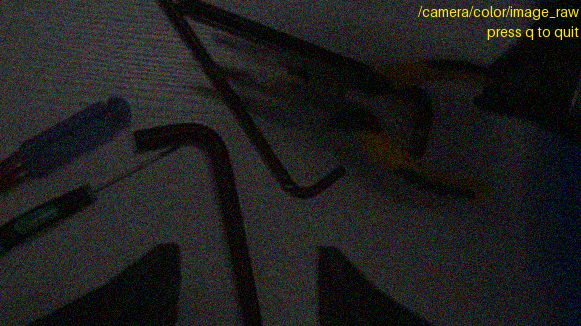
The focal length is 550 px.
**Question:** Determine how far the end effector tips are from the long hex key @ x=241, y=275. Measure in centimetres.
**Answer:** roughly 14.7 centimetres

